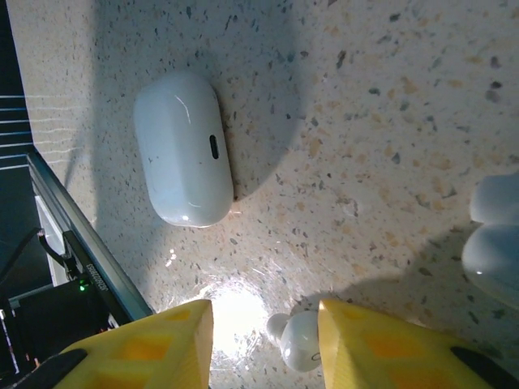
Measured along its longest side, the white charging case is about 57 mm.
